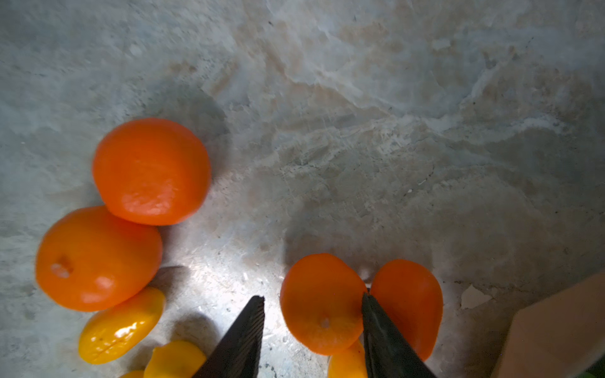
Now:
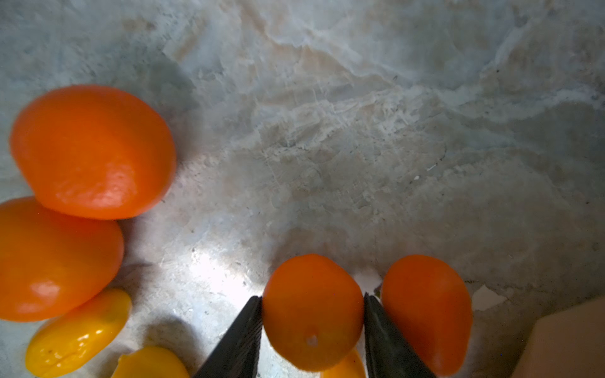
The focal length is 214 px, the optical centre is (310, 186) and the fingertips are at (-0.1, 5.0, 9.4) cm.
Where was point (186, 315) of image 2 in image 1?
[210, 312]
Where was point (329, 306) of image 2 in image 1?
[338, 297]
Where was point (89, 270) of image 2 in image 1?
[138, 268]
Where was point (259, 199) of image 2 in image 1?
[276, 209]
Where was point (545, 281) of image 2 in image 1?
[524, 281]
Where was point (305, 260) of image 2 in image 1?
[319, 258]
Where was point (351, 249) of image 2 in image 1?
[354, 253]
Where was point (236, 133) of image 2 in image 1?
[259, 154]
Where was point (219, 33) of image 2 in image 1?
[247, 74]
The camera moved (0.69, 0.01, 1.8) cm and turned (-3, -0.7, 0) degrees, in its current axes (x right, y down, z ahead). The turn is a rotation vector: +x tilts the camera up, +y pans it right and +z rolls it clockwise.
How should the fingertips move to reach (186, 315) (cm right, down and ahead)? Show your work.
Same point in image 1: (210, 312)
Lens distortion: small
Corrected for the turn = (210, 312) rotated by (3, 0.7, 0) degrees = (216, 297)
Disparity in x = 216 - 186 = 30 px
Pixels from centre = 216 - 310 = -94 px
Depth = (focal length · move right - pixels from centre · move ahead) / disparity = (214 · 0.69 - (-94) · 1.8) / 30 = (147.66 - (-169.2)) / 30 = 316.86 / 30 = 10.6 cm
Right of the camera ≈ -6.2 cm
Down from the camera ≈ 6.0 cm
From the fingertips = (right, down, depth) - fingertips = (-6.2, 6.0, 10.6) - (-0.1, 5.0, 9.4) = (-6.1, 1.0, 1.2) cm
Between the fingers? no
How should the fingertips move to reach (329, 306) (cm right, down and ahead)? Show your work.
Same point in image 1: (338, 297)
Lens distortion: small
Corrected for the turn = (338, 297) rotated by (3, 0.7, 0) degrees = (340, 283)
Disparity in y = 283 - 306 = -23 px
Pixels from centre = 283 - 186 = 97 px
Depth = (focal length · move down - pixels from centre · move ahead) / disparity = (214 · 0.01 - 97 · 1.8) / (-23) = (2.14 - 174.6) / (-23) = -172.46 / (-23) = 7.5 cm
Right of the camera ≈ 0.7 cm
Down from the camera ≈ 4.0 cm
From the fingertips = (right, down, depth) - fingertips = (0.7, 4.0, 7.5) - (-0.1, 5.0, 9.4) = (0.8, -1.0, -1.9) cm
Between the fingers? no
